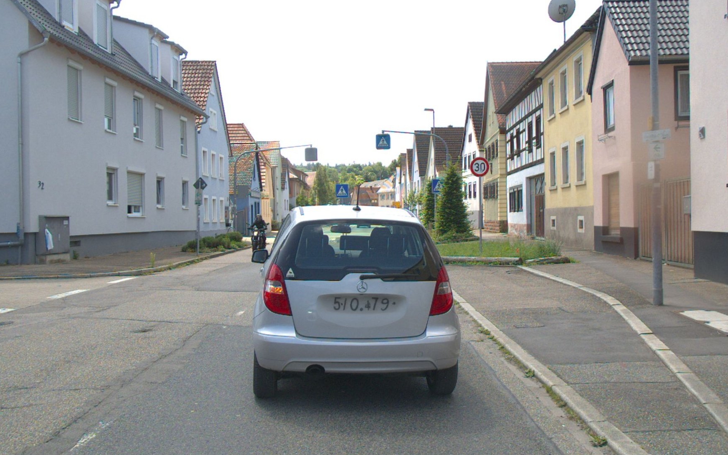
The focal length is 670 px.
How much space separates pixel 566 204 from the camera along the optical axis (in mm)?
26587

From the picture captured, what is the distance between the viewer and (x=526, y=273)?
1694 cm

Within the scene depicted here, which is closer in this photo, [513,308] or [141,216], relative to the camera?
[513,308]

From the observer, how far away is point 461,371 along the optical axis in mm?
5444

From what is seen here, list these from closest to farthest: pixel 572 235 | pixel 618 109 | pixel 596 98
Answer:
pixel 618 109 < pixel 596 98 < pixel 572 235

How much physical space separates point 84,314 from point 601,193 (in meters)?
16.3

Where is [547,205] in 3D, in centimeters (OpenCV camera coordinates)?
(816, -95, 3000)

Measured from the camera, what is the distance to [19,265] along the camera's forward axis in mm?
19645

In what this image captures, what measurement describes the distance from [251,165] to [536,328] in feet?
145

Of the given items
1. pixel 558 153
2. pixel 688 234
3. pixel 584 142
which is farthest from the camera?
pixel 558 153

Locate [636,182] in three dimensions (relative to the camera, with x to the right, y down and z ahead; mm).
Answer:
(7419, -1175, 18361)

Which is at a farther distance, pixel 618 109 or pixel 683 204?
pixel 618 109

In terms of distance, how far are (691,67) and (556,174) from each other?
48.6 ft

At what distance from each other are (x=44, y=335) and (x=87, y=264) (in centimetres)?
1281

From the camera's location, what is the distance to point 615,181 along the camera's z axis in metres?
20.5

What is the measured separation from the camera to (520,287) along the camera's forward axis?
1359 centimetres

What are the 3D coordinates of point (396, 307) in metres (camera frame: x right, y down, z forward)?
(0.26, 0.61, 5.40)

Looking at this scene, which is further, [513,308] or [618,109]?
[618,109]

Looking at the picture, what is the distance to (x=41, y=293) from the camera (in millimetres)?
13984

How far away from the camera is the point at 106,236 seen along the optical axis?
24584 mm

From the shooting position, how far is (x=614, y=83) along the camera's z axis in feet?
64.8

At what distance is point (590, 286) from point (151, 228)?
67.7 feet

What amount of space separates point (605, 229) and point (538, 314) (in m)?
12.3
